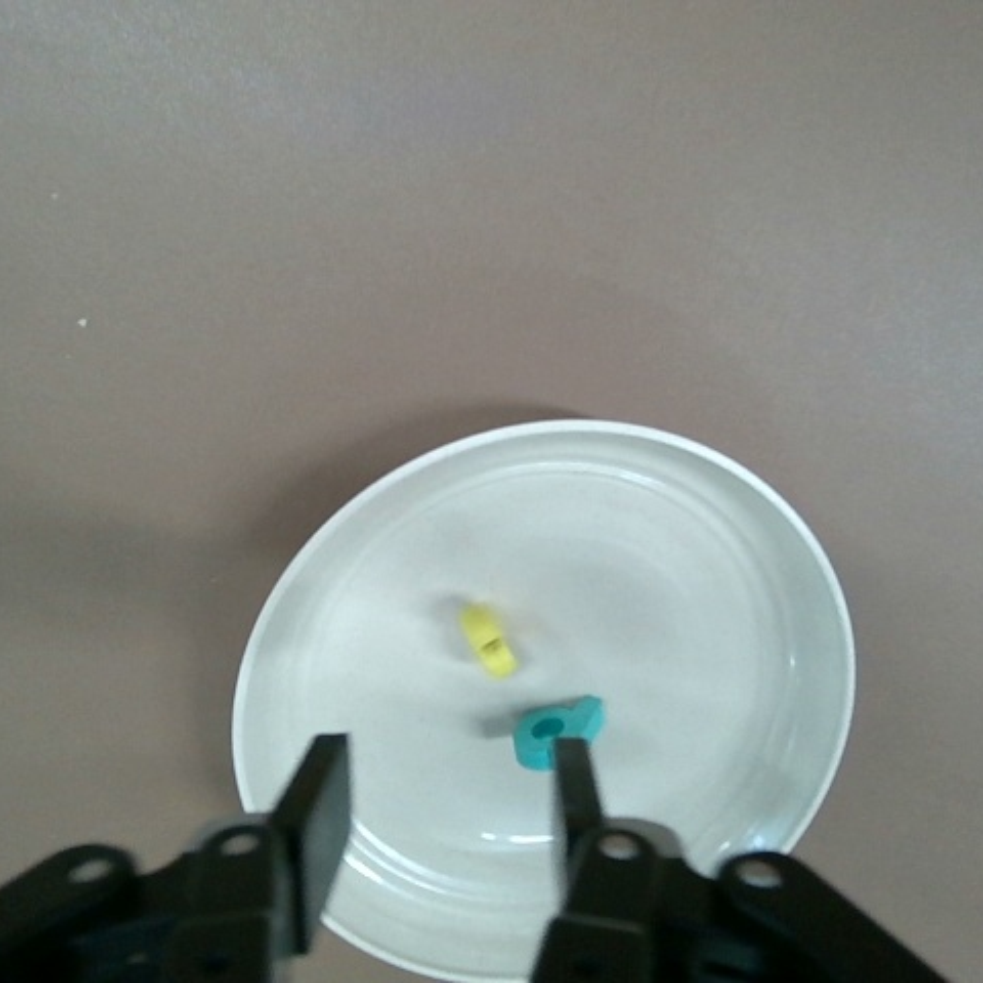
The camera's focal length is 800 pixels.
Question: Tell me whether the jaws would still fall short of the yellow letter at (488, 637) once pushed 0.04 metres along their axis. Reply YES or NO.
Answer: YES.

